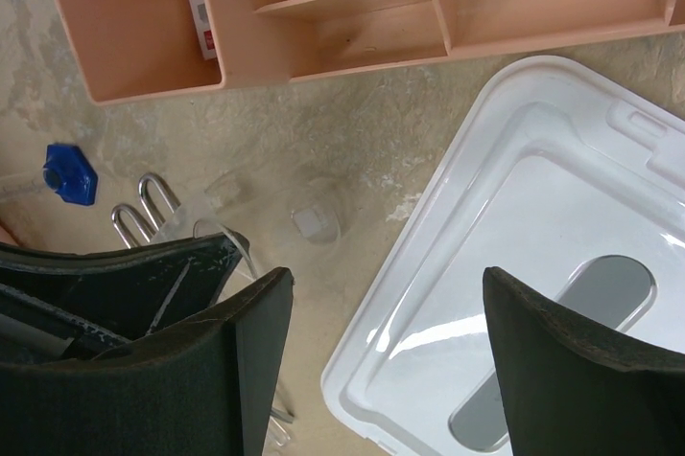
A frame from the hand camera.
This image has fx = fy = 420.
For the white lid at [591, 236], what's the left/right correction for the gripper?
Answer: right 4 inches
